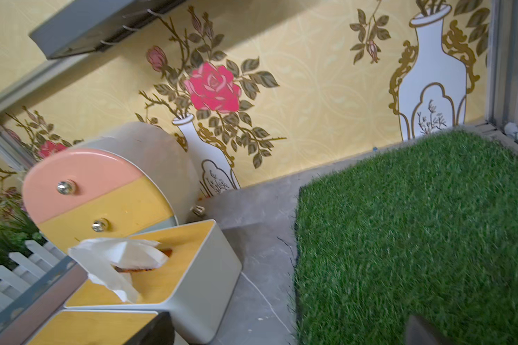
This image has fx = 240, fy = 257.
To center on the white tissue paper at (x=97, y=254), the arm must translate left.
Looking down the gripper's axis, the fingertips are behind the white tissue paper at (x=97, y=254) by 13.9 cm.
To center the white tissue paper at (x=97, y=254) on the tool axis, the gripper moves 21.0 cm left and 8.7 cm down.
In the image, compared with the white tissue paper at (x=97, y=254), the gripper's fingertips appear lower.
